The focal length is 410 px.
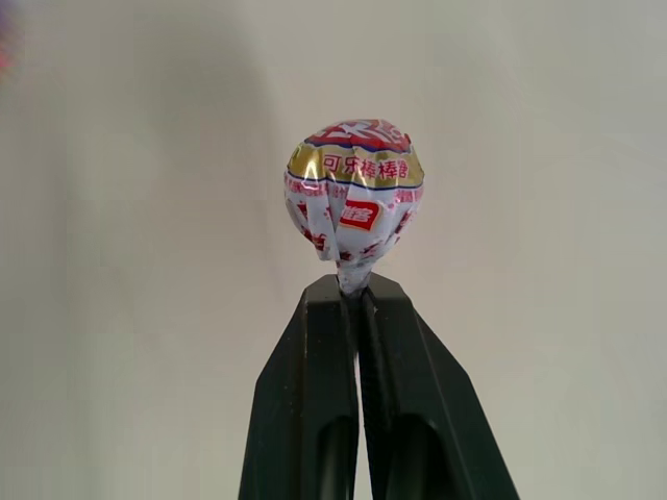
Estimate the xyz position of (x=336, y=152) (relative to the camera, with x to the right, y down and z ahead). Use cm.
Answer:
(0.1, -1.8, 7.5)

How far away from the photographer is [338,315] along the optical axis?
7.7 centimetres

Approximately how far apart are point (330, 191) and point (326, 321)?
0.93 inches

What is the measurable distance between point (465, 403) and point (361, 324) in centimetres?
2.6

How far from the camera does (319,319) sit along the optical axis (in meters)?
0.07

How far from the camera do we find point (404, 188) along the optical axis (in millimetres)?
76

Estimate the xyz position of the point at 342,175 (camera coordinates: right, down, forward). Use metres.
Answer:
(0.003, -0.013, 0.074)

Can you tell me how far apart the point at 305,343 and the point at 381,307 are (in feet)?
0.06

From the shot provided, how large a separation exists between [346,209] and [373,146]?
13 mm

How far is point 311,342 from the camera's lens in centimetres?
7.0

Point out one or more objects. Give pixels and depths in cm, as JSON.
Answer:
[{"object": "white lollipop", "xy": [354, 183], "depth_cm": 7.4}]

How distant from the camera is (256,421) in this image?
6.1 cm

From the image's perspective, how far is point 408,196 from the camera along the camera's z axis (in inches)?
3.02

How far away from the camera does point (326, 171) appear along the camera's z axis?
0.07 m

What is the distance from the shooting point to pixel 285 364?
0.07 metres
